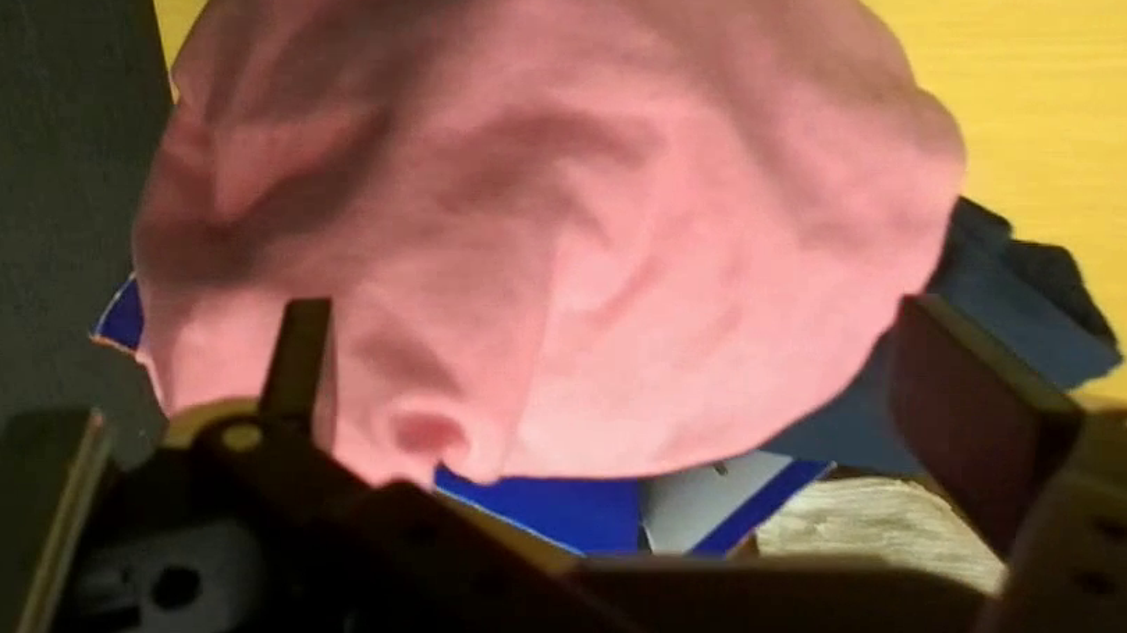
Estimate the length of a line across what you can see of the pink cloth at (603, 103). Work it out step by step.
Real size ≈ 19.4 cm
Opposite edges: (181, 103), (937, 103)
Size in the image = 937 - 181 = 756 px
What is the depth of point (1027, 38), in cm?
51.6
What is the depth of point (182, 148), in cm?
25.0
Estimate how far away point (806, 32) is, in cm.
25.9
